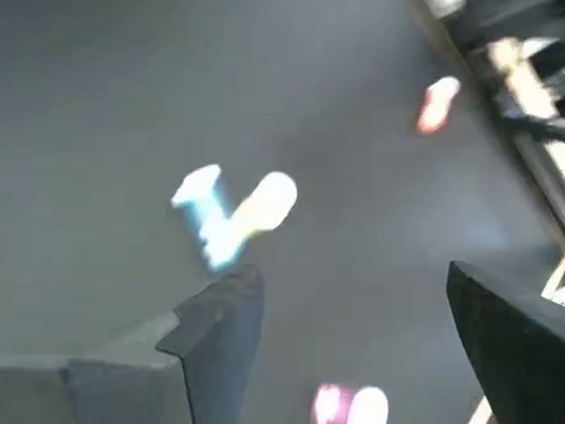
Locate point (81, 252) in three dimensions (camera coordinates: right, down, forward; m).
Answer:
(-0.127, 0.026, 0.255)

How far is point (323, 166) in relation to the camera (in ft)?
1.18

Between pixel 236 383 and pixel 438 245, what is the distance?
36.1cm

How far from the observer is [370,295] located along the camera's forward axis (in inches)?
13.51

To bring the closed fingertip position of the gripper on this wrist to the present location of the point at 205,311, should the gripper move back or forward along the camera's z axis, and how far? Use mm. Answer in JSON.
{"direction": "back", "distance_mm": 33}

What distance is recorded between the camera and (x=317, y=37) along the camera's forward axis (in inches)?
15.74

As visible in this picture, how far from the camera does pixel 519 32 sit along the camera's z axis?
263 mm

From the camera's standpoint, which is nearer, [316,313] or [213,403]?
[213,403]

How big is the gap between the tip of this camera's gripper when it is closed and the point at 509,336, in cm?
4.4

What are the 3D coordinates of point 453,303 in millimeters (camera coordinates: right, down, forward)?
(46, 24, 98)

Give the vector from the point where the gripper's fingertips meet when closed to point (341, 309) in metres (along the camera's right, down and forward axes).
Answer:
(0.031, 0.064, 0.219)

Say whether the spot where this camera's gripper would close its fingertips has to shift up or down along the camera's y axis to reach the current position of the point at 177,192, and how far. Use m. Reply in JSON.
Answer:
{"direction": "up", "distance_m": 0.035}

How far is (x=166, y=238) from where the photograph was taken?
279mm

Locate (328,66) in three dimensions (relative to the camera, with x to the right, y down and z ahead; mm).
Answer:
(49, -152, 395)

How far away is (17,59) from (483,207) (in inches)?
18.49

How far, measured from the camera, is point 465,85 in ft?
1.64

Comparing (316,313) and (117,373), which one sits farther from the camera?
(316,313)

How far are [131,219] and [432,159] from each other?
32.7 cm

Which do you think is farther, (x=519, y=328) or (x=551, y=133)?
(x=551, y=133)

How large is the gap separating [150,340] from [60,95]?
0.871 feet

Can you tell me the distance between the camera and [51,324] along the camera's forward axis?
238 mm

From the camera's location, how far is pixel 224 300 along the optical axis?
80 mm

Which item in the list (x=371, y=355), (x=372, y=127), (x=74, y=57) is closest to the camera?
(x=74, y=57)

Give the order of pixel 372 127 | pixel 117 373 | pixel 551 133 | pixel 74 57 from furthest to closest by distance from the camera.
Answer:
pixel 551 133, pixel 372 127, pixel 74 57, pixel 117 373

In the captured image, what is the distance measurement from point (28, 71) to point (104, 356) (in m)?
0.28

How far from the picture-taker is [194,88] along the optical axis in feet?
1.05

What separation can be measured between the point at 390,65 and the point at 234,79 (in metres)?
0.20
